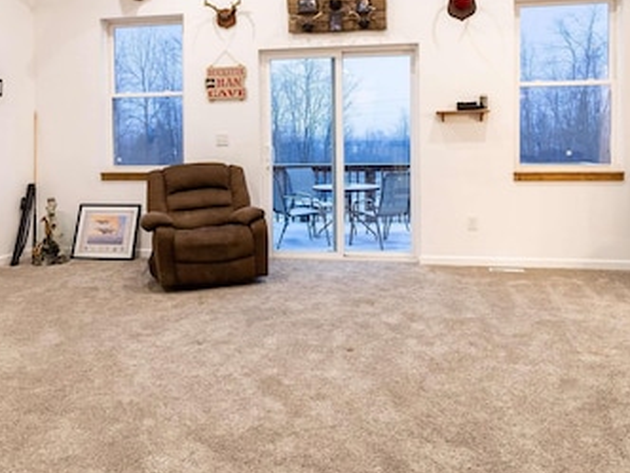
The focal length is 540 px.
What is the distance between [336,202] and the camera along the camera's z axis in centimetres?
491

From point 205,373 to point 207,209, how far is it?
206cm

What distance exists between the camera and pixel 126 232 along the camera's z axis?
16.3ft

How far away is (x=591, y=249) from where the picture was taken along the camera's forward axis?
4.52 m

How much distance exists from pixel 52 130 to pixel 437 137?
11.8 feet

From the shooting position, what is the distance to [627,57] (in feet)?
14.0

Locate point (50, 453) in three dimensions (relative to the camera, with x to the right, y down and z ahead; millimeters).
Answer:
(-891, 714, 1890)

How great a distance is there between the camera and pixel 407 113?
4.74 m

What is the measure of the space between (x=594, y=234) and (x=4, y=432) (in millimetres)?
4284

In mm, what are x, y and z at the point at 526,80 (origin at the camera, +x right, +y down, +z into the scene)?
(1787, -1329, 4491)

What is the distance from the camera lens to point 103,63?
4.95m

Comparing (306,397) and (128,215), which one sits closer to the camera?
(306,397)

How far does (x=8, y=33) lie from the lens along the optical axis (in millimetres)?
4660

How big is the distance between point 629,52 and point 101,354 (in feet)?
14.4

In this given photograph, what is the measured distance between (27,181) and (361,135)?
319 cm

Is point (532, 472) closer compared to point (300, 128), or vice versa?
point (532, 472)

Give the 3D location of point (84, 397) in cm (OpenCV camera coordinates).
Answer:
(-95, 65, 228)

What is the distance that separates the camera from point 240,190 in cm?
448

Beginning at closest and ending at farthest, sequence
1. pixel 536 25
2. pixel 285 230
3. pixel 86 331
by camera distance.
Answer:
pixel 86 331 < pixel 536 25 < pixel 285 230

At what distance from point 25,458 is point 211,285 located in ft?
7.14

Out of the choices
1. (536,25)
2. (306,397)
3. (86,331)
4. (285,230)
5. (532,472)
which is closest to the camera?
(532,472)

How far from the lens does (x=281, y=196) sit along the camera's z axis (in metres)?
5.03

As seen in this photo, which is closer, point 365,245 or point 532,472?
point 532,472
